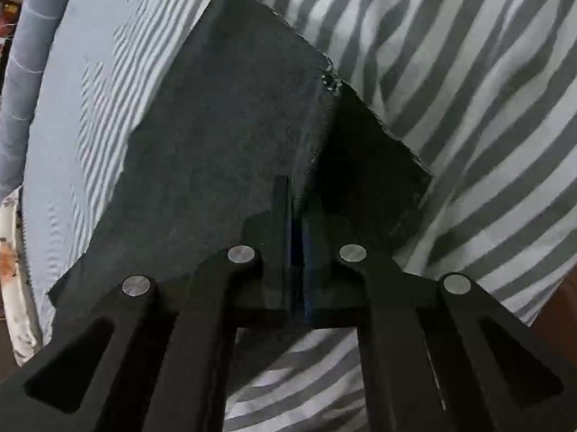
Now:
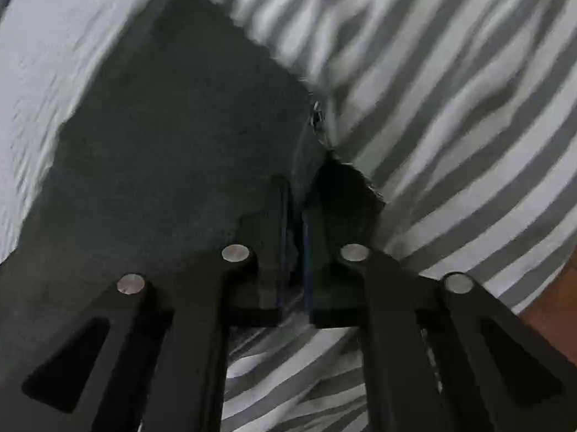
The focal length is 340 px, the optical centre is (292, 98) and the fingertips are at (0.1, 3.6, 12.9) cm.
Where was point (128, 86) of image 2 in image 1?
[189, 90]
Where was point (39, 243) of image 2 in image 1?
[114, 241]
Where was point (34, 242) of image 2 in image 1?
[108, 241]
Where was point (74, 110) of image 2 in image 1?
[142, 117]
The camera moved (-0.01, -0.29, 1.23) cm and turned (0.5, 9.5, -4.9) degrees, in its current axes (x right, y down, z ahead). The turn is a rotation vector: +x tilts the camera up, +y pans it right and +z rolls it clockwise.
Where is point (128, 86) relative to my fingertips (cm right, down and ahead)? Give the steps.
Same point in image 1: (189, 90)
Lens distortion: too large to triangulate
Depth by eye ≈ 16.1 cm
Right of the camera ≈ -8.5 cm
Down from the camera ≈ -0.7 cm
From the fingertips = (right, down, depth) − fingertips = (-8.5, -0.7, 16.1) − (0.1, 3.6, 12.9) = (-8.6, -4.3, 3.2) cm
Would closing now pinch that exact spot? no
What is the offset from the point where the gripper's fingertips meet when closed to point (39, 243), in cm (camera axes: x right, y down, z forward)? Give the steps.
Same point in image 1: (114, 241)
Lens distortion: too large to triangulate
Depth by eye ≈ 17.7 cm
Right of the camera ≈ -18.1 cm
Down from the camera ≈ 10.4 cm
From the fingertips = (right, down, depth) − fingertips = (-18.1, 10.4, 17.7) − (0.1, 3.6, 12.9) = (-18.2, 6.8, 4.8) cm
Would closing now pinch that exact spot? no
